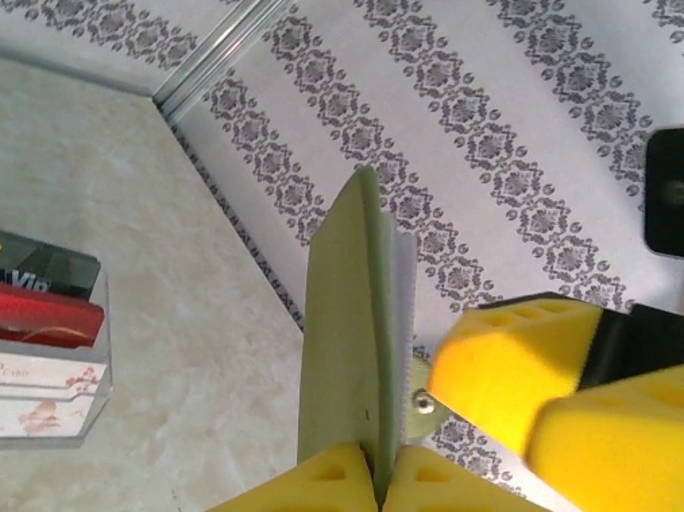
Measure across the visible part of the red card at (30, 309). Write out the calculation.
True size ≈ 3.3 cm
Edge pixels: (24, 341), (34, 292)
Size in pixels = √((34 - 24)² + (341 - 292)²) = 50 px
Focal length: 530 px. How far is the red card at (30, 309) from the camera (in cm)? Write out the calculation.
Distance from the camera = focal length × true size / size in pixels = 530 × 3.3 / 50 = 35.0 cm
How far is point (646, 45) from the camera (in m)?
0.619
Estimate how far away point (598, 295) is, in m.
0.673
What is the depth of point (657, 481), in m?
0.099
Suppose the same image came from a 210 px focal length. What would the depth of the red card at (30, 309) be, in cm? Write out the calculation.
Distance from the camera = focal length × true size / size in pixels = 210 × 3.3 / 50 = 13.9 cm
